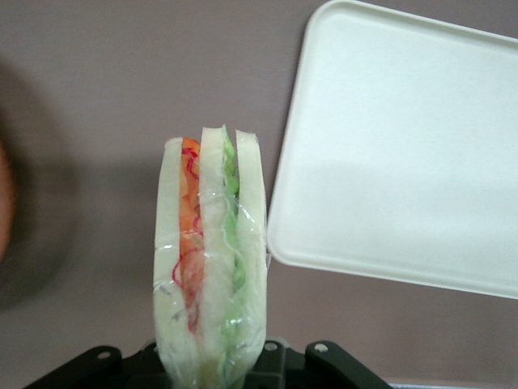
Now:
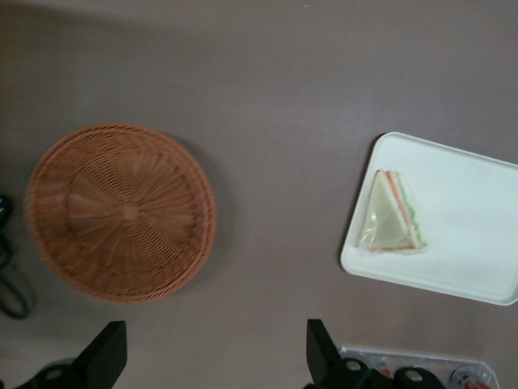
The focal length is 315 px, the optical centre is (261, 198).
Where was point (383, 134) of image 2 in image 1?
[320, 6]
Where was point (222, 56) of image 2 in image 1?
out of view
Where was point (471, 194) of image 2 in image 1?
[490, 114]
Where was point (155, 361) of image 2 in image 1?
out of view
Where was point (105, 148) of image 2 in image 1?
out of view
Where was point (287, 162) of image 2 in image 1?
[151, 70]
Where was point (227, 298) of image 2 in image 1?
[85, 313]
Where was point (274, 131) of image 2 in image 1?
[118, 11]
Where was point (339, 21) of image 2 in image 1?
out of view
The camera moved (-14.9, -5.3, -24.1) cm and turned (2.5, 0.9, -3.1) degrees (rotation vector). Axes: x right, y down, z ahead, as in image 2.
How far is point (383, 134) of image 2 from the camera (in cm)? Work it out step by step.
In image 1: (320, 6)
Lens distortion: small
With the camera's turn undone = (320, 6) rotated by (-2.5, -0.9, 3.1) degrees = (323, 28)
Shift in y = 28 − 134 = -106 px
Pixels from centre = 28 − 198 = -170 px
Depth = (focal length × move down − pixels from centre × move ahead) ÷ shift = (315 × (-5.3) − (-170) × (-24.1)) ÷ (-106) = (-1669.5 − 4097) ÷ (-106) = -5766.5 ÷ (-106) = 54.4 cm
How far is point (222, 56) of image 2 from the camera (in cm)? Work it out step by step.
In image 1: out of view, so can't triangulate
Depth by eye ≈ 50.6 cm
